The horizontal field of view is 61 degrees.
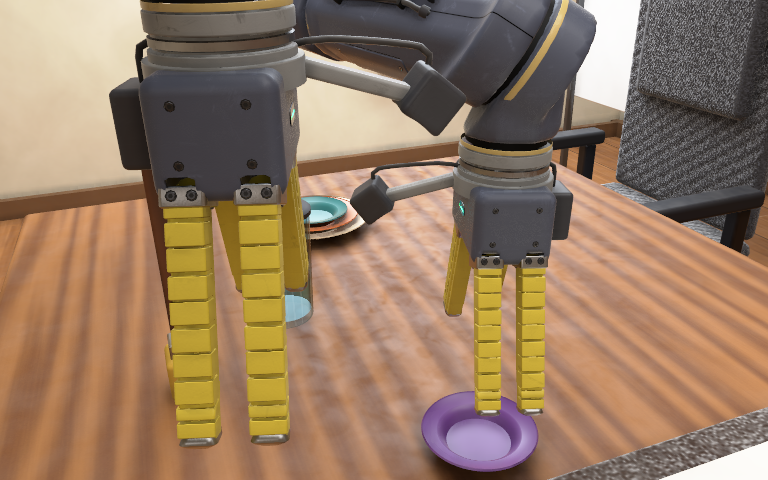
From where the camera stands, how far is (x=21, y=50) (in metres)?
2.786

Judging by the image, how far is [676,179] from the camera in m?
1.710

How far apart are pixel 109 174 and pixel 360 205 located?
2.974 meters

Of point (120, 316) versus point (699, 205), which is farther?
point (699, 205)

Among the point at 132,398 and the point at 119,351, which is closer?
the point at 132,398

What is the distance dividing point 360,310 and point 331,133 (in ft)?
9.038

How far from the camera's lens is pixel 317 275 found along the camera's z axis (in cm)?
85.7

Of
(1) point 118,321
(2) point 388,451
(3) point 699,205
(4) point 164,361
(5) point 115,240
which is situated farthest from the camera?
(3) point 699,205

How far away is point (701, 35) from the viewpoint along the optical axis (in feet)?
5.001

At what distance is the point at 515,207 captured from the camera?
417mm

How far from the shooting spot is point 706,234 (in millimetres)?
1597

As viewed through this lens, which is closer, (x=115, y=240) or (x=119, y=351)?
(x=119, y=351)

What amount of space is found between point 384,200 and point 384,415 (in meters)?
0.243

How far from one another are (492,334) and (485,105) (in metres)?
0.152

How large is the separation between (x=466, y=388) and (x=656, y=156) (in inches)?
53.44

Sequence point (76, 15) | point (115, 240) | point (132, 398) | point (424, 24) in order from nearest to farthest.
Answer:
1. point (424, 24)
2. point (132, 398)
3. point (115, 240)
4. point (76, 15)

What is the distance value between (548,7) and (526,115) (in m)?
0.064

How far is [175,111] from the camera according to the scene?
0.247 metres

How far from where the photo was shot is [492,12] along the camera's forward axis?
375mm

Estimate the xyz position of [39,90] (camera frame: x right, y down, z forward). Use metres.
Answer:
(-1.525, -0.662, 2.870)

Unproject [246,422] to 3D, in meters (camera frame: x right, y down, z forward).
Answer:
(-0.127, 0.168, 0.598)

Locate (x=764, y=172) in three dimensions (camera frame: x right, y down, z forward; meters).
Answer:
(0.866, -0.154, 1.475)

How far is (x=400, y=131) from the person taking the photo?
3581mm
